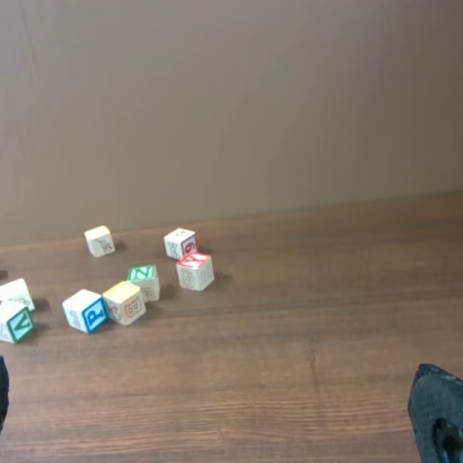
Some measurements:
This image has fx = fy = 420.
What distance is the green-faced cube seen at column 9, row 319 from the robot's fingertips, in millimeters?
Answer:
Close to 386 millimeters.
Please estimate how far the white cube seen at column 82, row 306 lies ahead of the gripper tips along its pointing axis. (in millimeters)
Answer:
I'd say 278 millimeters.
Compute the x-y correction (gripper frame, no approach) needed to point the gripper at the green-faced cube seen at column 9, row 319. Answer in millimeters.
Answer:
It's 204 millimeters to the left and 185 millimeters down.
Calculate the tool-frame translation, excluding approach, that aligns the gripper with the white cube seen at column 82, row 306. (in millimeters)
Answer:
The in-plane displacement from the gripper axis to the white cube seen at column 82, row 306 amounts to 129 millimeters to the left and 173 millimeters down.
